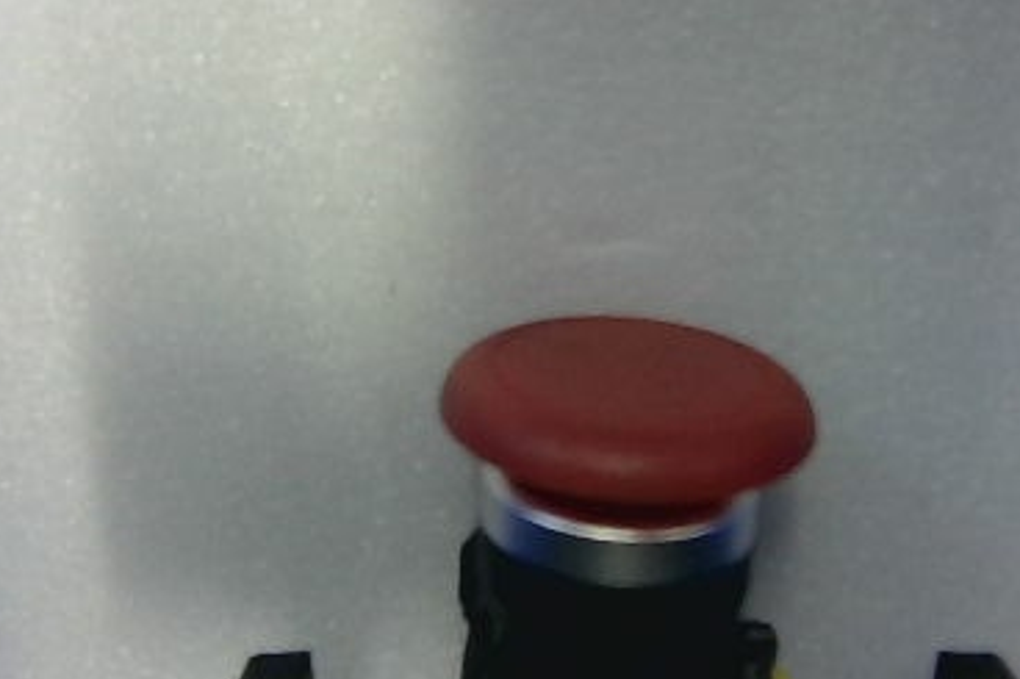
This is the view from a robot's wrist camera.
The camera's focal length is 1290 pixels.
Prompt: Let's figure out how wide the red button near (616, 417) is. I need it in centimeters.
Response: 4

